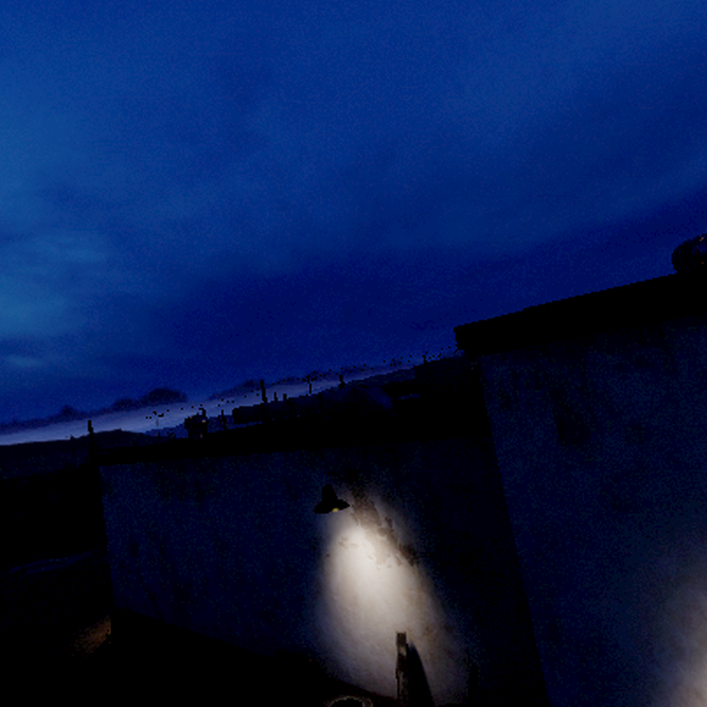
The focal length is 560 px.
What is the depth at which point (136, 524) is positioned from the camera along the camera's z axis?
11.7m

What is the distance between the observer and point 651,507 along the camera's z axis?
388 centimetres

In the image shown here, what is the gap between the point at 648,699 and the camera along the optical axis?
3983 millimetres

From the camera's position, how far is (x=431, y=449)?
6.82m

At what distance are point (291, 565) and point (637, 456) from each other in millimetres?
5988

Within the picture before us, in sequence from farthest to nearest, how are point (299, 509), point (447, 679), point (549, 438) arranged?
1. point (299, 509)
2. point (447, 679)
3. point (549, 438)

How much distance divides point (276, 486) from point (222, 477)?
4.66 ft

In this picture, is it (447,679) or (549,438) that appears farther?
(447,679)

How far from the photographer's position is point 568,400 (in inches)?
163

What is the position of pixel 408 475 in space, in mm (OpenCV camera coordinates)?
(622, 1484, 7061)

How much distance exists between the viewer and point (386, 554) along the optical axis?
290 inches

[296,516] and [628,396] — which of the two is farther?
[296,516]

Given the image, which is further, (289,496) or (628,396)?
(289,496)

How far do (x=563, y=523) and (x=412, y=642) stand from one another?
152 inches

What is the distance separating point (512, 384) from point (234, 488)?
20.5 feet

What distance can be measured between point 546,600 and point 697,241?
3.52m

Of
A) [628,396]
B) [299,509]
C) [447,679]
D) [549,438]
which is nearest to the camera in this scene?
[628,396]

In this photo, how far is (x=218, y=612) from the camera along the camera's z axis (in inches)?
389

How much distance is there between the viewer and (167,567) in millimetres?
10956

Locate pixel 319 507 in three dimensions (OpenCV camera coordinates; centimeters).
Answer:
(-47, 192, 712)

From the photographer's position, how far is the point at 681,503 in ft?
12.4

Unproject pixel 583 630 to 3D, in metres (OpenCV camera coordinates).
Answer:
(1.55, 1.91, 4.21)

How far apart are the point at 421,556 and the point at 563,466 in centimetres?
333
